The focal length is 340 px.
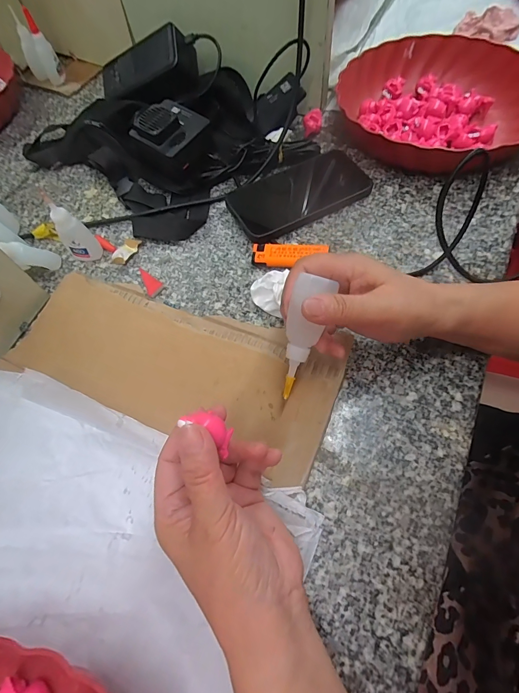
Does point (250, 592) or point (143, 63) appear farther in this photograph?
point (143, 63)

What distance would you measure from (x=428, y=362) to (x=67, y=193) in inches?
19.14

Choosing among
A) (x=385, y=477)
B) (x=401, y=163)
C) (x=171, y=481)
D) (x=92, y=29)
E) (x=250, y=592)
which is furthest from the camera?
(x=92, y=29)

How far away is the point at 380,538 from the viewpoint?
0.821 ft

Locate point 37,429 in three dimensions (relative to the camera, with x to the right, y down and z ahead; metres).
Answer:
(-0.181, 0.068, 0.280)

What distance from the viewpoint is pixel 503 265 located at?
35.0 centimetres

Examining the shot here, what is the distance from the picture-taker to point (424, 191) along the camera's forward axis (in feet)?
1.338

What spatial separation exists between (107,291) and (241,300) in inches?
5.59

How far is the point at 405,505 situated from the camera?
0.259m

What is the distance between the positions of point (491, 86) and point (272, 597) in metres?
0.630

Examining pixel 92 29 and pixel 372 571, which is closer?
pixel 372 571

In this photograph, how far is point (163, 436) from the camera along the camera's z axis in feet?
0.881

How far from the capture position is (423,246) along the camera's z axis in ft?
1.212

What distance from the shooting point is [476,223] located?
0.378 meters

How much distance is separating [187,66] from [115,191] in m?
0.192

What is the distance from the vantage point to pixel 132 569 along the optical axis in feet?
0.777

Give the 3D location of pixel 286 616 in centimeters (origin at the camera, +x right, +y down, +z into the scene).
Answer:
(1.4, 13.8, 17.6)

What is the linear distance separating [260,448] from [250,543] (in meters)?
0.052

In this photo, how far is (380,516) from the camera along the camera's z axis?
25.7 centimetres

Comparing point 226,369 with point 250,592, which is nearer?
point 250,592

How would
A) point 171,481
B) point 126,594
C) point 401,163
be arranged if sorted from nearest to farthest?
point 171,481 → point 126,594 → point 401,163

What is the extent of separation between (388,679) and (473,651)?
0.455 ft

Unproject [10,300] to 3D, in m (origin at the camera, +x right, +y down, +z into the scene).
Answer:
(-0.241, -0.045, 0.333)
